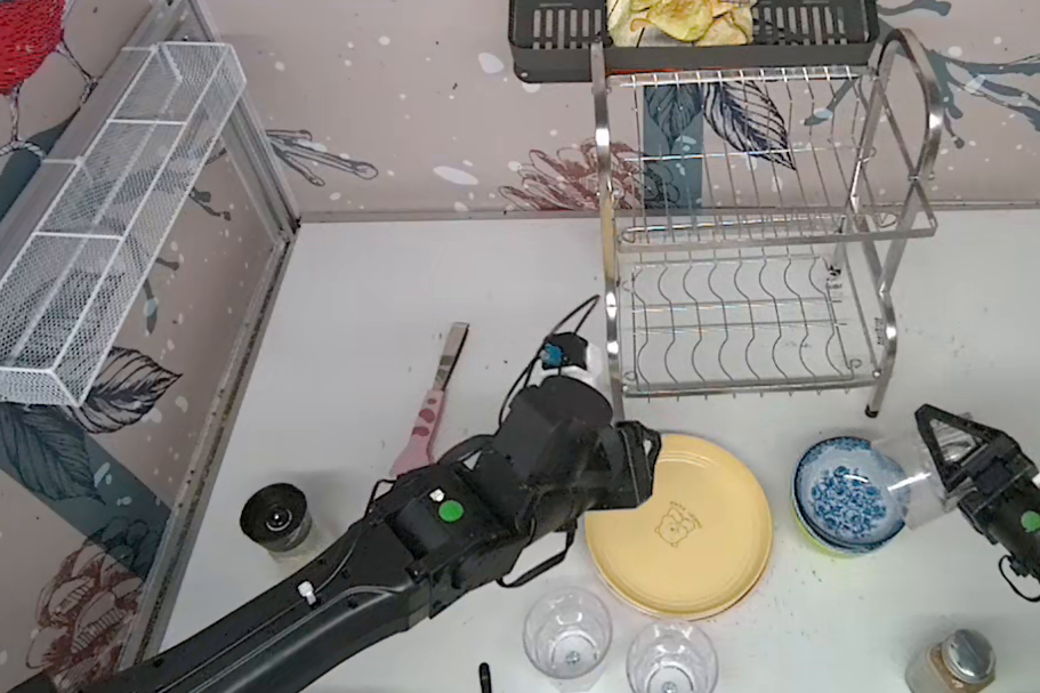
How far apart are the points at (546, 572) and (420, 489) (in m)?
0.13
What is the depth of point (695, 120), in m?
1.17
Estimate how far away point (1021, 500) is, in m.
0.67
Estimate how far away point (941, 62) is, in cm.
109.3
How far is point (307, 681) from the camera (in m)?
0.47
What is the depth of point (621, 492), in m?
0.67
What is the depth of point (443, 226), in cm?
123.8
